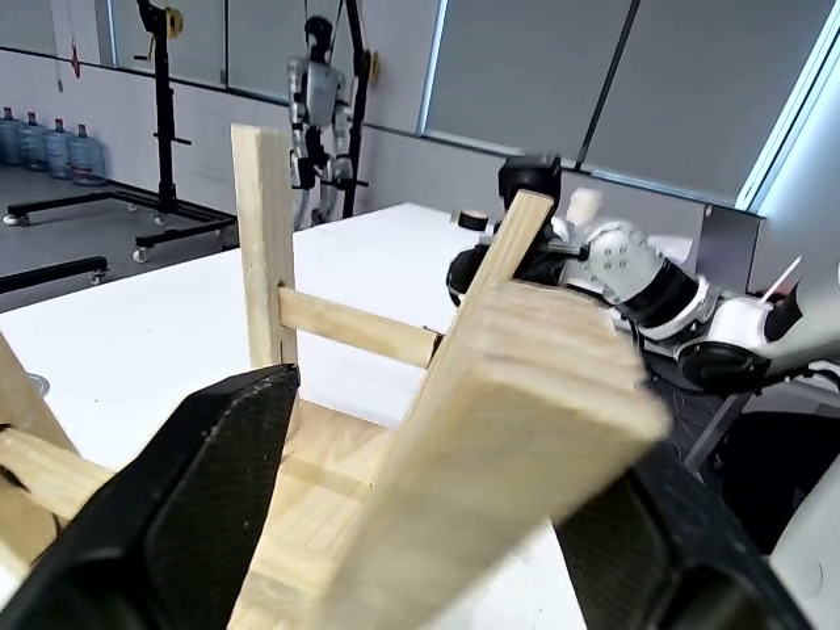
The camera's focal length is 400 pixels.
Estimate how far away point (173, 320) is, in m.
0.471
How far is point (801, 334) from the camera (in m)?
0.339
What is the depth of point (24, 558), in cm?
15.4
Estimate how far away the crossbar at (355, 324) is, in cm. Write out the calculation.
Real size: about 2.5 cm
Opposite edges: (350, 345), (360, 310)
Size in the image = sqrt((360 - 350)^2 + (345 - 310)^2) = 36 px
Distance from the camera = focal length * real size / size in the image = 400 * 2.5 / 36 = 27.8 cm
